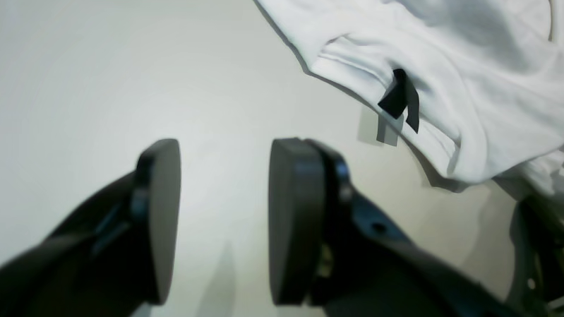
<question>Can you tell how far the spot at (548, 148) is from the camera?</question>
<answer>Approx. 32.6 cm</answer>
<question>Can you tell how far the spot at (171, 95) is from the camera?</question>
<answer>Approx. 22.7 cm</answer>
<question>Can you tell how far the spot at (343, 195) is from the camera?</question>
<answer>Approx. 8.6 cm</answer>
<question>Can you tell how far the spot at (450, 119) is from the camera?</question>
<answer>Approx. 31.1 cm</answer>
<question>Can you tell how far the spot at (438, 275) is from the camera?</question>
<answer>Approx. 6.8 cm</answer>
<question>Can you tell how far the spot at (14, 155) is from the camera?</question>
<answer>Approx. 18.0 cm</answer>
